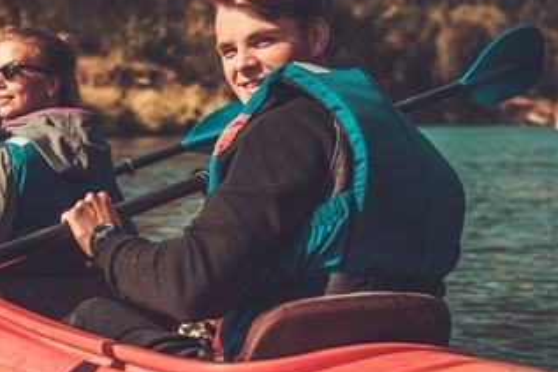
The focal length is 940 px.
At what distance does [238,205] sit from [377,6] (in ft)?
228

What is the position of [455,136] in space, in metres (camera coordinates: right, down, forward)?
(6.65, -1.84, 36.48)

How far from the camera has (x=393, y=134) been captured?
228 centimetres

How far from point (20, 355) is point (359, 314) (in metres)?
1.32

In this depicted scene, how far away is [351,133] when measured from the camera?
2.18 meters

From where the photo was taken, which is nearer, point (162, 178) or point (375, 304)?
point (375, 304)

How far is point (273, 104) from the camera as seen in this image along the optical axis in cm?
227

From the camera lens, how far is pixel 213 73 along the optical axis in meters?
32.4

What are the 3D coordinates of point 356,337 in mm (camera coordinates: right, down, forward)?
(191, 375, 2331)

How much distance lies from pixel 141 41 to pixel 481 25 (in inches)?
2171

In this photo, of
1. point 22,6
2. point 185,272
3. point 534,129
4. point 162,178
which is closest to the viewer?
point 185,272

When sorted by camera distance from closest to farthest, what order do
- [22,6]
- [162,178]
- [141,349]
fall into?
[141,349] → [162,178] → [22,6]

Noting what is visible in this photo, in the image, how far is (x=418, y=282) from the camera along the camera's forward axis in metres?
2.41

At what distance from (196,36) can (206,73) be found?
1468 mm

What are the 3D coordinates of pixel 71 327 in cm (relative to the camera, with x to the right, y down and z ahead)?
(-67, 45, 300)

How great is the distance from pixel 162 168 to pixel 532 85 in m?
10.8

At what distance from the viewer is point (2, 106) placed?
142 inches

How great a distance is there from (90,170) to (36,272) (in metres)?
0.46

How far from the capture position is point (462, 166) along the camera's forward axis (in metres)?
18.2

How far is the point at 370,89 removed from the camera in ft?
7.68

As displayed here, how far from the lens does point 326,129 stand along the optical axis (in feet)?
7.23

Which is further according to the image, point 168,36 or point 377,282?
point 168,36

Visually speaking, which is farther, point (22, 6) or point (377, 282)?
point (22, 6)
